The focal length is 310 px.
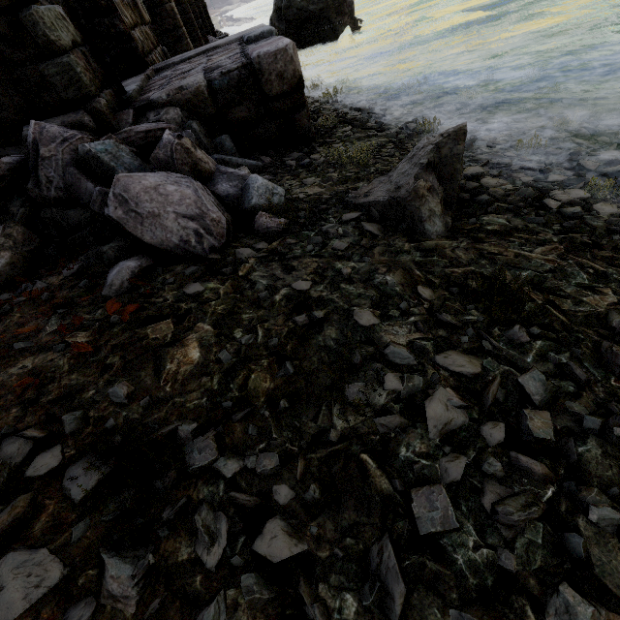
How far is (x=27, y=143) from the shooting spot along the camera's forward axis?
2691 mm

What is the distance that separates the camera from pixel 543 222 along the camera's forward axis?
7.72 ft

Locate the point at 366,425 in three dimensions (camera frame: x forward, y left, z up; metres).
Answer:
(1.27, -0.23, -0.47)

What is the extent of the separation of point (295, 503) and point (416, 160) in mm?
2754

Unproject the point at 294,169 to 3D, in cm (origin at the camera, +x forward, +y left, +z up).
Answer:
(378, 19, 172)

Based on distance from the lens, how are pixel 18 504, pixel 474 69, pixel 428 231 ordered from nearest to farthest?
pixel 18 504, pixel 428 231, pixel 474 69

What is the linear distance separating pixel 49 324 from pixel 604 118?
21.6ft

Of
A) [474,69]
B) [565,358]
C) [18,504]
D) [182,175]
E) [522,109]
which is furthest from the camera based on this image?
[474,69]

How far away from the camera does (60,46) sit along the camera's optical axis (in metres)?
3.07

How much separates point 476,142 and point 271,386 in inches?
168

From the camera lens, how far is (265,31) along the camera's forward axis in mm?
4773

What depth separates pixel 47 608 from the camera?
2.97ft

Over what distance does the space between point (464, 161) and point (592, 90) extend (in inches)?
161

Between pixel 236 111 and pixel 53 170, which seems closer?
pixel 53 170

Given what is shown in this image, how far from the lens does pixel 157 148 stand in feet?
9.17

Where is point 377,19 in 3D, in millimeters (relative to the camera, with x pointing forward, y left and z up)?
(23031, -5002, 21556)

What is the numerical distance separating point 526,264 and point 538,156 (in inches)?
91.0

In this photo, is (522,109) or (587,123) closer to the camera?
(587,123)

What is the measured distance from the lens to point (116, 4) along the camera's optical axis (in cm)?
529

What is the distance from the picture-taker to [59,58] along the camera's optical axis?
3.14 metres

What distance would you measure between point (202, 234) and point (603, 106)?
6.07m

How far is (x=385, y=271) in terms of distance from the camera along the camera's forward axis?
2.07m
